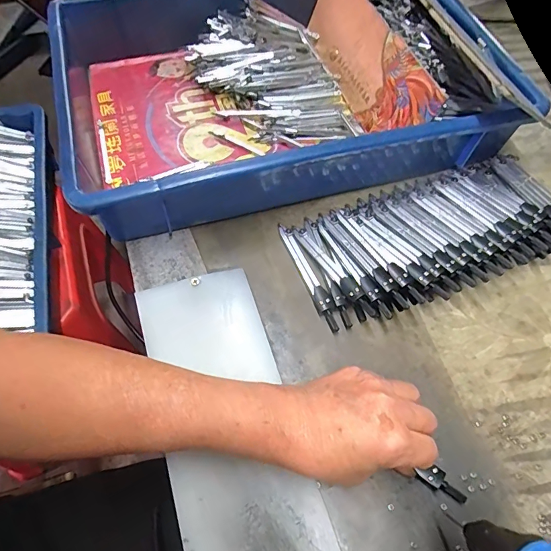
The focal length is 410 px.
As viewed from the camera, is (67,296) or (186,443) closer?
(186,443)

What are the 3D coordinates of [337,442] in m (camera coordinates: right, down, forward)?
(0.037, 0.099, 0.239)

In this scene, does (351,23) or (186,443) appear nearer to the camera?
(186,443)

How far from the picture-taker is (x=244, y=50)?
1.481 feet

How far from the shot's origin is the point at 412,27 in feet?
1.313

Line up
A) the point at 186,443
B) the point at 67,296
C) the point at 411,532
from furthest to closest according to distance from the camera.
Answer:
the point at 67,296, the point at 411,532, the point at 186,443

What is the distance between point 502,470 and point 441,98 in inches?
11.85

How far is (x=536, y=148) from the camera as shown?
17.27 inches

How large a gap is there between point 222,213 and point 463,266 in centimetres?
21.4

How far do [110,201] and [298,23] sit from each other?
333mm

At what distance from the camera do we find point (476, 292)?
0.362m

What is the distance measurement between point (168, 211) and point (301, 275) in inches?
4.95

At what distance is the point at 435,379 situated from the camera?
32.2cm

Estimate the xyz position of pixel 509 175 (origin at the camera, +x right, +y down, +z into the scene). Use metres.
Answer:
(0.228, -0.097, 0.400)

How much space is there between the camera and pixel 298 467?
243 mm

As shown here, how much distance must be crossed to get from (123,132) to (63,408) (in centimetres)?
30.5

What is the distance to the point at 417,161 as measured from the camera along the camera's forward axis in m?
0.415

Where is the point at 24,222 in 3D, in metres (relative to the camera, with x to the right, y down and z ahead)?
(-0.313, -0.066, 0.510)

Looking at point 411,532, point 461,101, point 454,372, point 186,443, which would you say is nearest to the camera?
point 186,443

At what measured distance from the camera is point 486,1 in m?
0.557

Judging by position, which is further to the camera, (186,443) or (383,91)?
(383,91)

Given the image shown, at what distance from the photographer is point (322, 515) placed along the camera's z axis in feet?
0.867

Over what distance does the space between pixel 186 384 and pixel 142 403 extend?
0.028 metres
